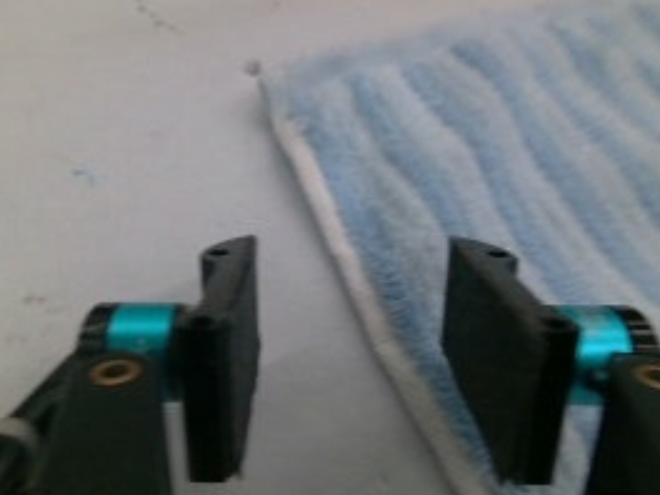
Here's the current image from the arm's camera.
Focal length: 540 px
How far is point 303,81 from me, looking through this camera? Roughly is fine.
about 162 mm
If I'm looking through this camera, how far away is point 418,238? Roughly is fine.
about 136 mm
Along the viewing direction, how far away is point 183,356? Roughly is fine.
about 71 mm
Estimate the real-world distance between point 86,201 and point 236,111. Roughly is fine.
about 48 mm
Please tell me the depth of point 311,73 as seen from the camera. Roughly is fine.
about 164 mm
